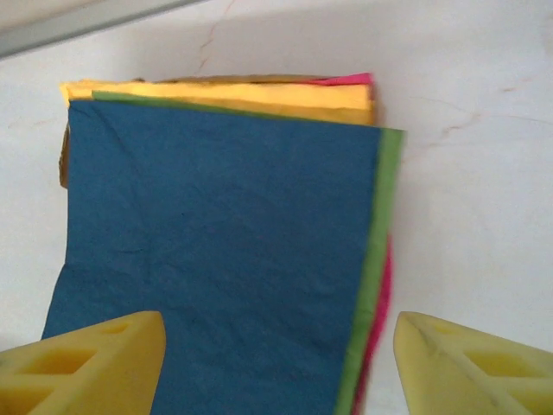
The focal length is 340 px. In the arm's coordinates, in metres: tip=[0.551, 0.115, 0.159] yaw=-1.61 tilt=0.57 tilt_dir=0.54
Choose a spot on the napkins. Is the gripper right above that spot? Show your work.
Napkins: pixel (217, 260)
Going straight down, the gripper lands at: (331, 275)
Offset right in the image ≈ -0.065 m
Offset up in the image ≈ 0.003 m
Image right, in the arm's axes = (cos(yaw), sin(yaw)) = (cos(-1.61), sin(-1.61)) = (-0.039, -0.999)
Image up, in the arm's axes = (-sin(yaw), cos(yaw)) = (0.999, -0.039)
Move = offset right × image right + offset up × image up = -0.065 × (-0.039, -0.999) + 0.003 × (0.999, -0.039) = (0.006, 0.065) m
Target = tip + move = (0.551, 0.115) + (0.006, 0.065) = (0.557, 0.180) m
Distance to move = √(0.006² + 0.065²) = 0.065 m
Lined up (within 0.02 m)? 0.065 ≥ 0.02, so no
